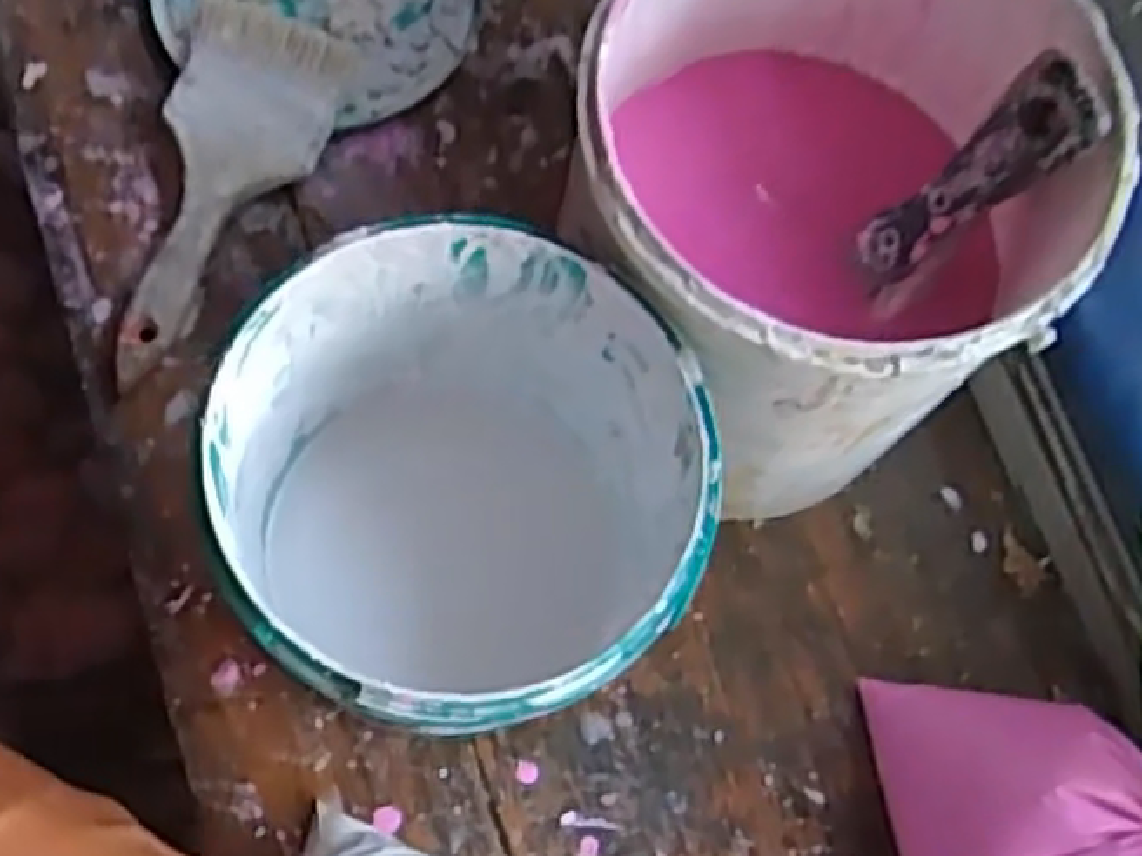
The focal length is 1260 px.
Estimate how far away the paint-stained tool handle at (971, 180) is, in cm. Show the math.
Opposite edges: (855, 260), (1088, 86)
True size ≈ 10.4 cm
Size in pixels = √((1088 − 855)² + (260 − 86)²) = 291 px
Depth = focal length × true size / size in pixels = 1260 × 10.4 / 291 = 45.0 cm
